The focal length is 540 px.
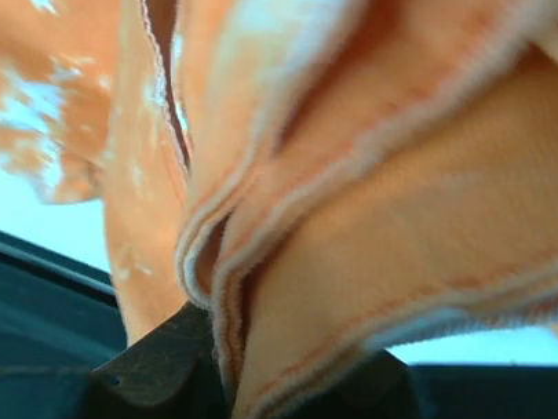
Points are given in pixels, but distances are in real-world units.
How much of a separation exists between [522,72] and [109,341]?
15.45 inches

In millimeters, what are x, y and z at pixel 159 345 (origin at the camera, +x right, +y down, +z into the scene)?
(-20, 22, 89)

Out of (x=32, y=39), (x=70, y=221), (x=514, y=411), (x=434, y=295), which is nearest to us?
(x=514, y=411)

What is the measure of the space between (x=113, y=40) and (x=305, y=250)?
25.1 centimetres

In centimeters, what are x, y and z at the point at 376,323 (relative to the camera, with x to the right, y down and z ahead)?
(1.3, 1.5, 7.2)

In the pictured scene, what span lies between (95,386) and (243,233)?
0.054 meters

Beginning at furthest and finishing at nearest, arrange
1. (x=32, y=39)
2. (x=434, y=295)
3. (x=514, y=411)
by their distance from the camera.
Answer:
1. (x=32, y=39)
2. (x=434, y=295)
3. (x=514, y=411)

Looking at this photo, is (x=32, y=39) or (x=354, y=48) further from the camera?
(x=32, y=39)

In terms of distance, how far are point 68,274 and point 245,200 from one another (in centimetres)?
35.2

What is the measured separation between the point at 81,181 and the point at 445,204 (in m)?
0.303

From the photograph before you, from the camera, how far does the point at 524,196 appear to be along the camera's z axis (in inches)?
3.07

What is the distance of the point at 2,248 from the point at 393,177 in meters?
0.399

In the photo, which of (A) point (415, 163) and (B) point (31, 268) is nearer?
(A) point (415, 163)

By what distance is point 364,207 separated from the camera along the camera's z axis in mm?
81

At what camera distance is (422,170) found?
82 mm

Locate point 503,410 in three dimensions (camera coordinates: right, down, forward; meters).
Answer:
(0.013, 0.012, 0.032)

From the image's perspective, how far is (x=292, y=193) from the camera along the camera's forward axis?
8.3 centimetres

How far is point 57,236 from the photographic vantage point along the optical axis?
1.266ft

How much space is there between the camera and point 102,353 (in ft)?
1.400

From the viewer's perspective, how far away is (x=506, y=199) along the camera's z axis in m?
0.078

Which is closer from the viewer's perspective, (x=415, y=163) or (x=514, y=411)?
(x=514, y=411)

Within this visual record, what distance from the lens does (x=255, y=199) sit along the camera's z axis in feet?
0.281

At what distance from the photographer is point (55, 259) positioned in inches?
15.62
